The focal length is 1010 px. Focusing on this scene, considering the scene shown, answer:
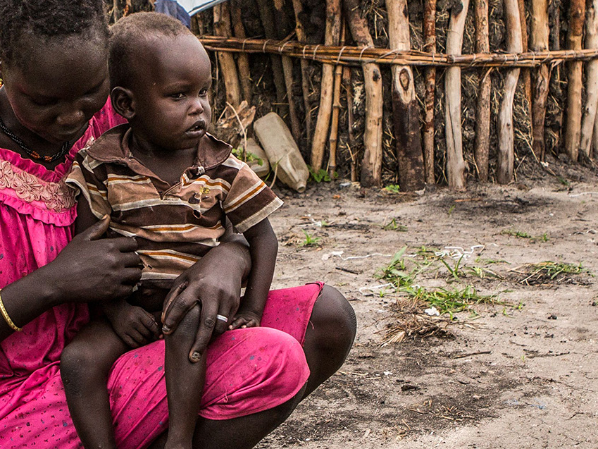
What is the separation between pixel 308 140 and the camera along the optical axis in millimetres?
5909

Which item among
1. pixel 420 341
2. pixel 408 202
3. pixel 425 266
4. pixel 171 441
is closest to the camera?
pixel 171 441

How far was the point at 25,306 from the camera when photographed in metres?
1.73

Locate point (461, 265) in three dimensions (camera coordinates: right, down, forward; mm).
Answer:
(684, 168, 4273)

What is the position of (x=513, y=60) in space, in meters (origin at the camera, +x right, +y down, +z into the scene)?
(1.21, -0.93, 5.61)

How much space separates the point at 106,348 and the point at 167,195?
1.01ft

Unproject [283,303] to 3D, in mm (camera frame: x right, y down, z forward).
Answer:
(-30, 154, 2025)

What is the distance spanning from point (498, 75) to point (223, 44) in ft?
5.36

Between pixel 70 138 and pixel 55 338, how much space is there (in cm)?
38

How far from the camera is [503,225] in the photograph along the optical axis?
16.6 ft

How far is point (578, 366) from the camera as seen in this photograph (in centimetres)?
317

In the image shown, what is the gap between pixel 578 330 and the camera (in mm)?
3518

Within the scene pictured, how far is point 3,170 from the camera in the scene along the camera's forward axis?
5.96 ft

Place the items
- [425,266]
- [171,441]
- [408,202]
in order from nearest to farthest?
[171,441] < [425,266] < [408,202]

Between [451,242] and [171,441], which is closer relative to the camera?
[171,441]

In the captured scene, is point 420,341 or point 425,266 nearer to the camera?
point 420,341

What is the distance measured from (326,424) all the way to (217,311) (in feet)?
3.53

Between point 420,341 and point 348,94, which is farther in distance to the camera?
point 348,94

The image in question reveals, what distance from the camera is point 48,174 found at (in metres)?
1.89

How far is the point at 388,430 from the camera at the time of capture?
2.73 m

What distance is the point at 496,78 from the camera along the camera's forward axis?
5.72 meters

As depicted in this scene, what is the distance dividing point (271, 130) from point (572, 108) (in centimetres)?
186

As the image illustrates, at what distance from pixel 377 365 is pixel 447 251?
140 centimetres
